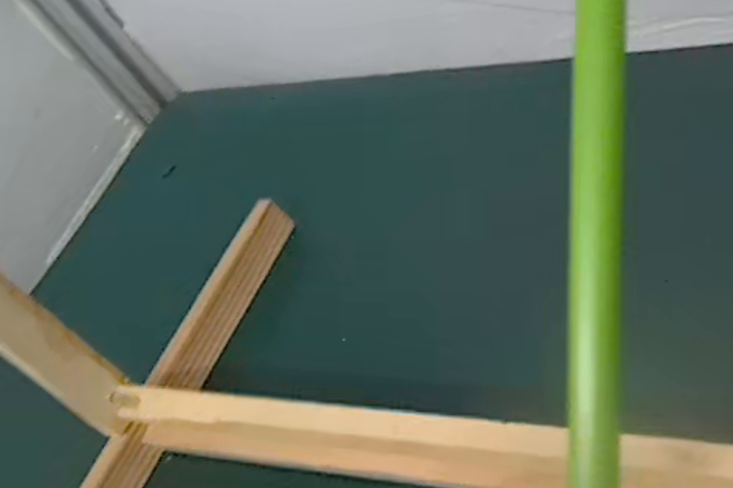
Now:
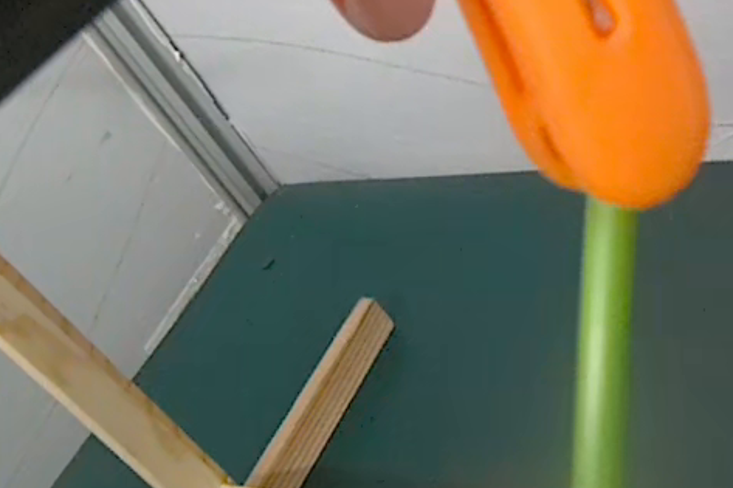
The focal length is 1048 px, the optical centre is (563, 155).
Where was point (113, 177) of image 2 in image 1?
[3, 85]
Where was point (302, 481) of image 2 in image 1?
[203, 378]
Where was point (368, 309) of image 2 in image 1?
[267, 209]
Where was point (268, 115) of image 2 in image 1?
[163, 21]
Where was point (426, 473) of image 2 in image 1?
[329, 365]
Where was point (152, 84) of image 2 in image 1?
out of view
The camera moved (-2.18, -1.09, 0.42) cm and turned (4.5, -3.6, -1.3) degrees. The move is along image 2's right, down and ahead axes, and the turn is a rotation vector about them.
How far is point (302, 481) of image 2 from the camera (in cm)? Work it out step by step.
Match in image 1: (203, 378)
Lens distortion: small, but non-square pixels can throw off triangulation
Depth by eye ≈ 57.0 cm
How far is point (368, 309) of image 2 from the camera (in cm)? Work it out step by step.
Match in image 1: (267, 209)
Lens distortion: small, but non-square pixels can throw off triangulation
Depth by eye ≈ 62.8 cm
